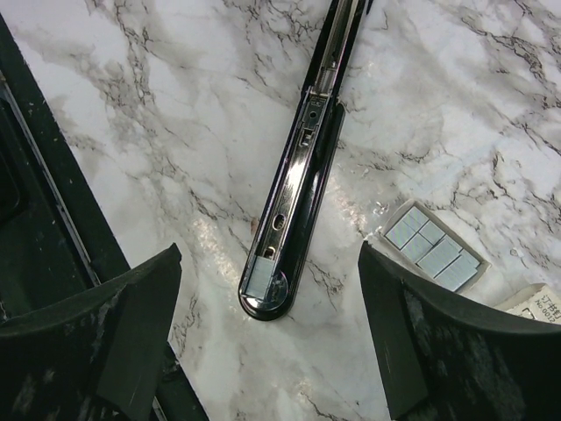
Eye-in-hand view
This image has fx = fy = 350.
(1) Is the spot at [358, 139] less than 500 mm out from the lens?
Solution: Yes
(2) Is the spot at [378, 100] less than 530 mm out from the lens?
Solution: Yes
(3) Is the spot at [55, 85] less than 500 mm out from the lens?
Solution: Yes
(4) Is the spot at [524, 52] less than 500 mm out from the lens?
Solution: Yes
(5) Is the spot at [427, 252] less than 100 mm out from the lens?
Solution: No
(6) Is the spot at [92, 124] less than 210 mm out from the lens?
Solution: No
